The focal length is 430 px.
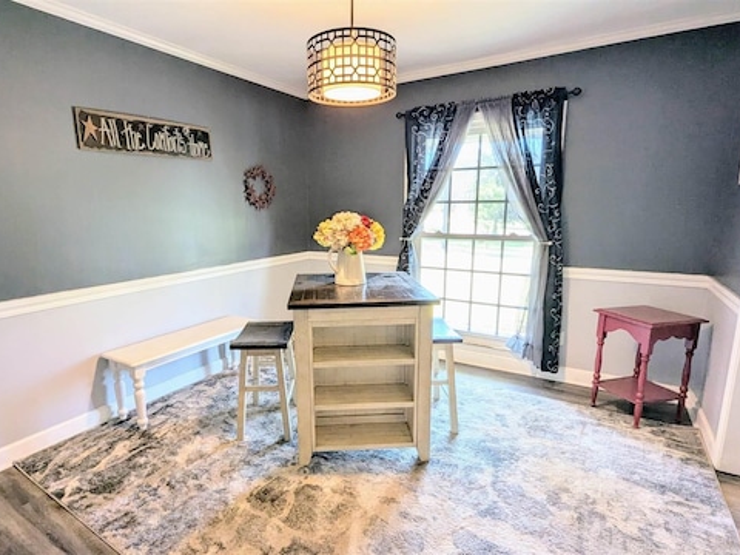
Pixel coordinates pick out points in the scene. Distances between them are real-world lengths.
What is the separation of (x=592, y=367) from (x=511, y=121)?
1.98 meters

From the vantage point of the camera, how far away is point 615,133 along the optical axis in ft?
10.2

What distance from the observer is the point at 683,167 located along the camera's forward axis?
9.71 ft

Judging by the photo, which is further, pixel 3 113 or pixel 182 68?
pixel 182 68

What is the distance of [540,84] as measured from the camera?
130 inches

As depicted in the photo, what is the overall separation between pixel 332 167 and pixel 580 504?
334 cm

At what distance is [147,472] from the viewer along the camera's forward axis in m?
2.21

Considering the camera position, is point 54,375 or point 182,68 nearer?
point 54,375

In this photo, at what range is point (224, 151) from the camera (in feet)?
11.2

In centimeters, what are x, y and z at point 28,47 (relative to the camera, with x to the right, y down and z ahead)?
(-185, -125, 217)

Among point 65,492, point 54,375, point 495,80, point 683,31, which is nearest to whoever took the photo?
point 65,492

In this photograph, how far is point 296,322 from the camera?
213cm

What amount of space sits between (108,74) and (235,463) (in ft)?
8.14

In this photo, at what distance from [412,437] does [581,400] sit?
1498 millimetres

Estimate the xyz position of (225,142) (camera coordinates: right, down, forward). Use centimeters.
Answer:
(-119, -111, 342)

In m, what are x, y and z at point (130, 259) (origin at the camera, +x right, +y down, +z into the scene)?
(-1.64, -0.12, 2.78)

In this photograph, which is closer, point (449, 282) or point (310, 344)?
point (310, 344)

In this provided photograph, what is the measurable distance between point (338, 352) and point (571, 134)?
237cm

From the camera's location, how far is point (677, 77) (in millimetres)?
2911

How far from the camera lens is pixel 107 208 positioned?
8.60 feet

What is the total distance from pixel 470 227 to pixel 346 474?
2335mm

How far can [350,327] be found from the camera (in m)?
2.39

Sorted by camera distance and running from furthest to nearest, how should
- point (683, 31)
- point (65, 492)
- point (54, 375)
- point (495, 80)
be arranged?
point (495, 80), point (683, 31), point (54, 375), point (65, 492)
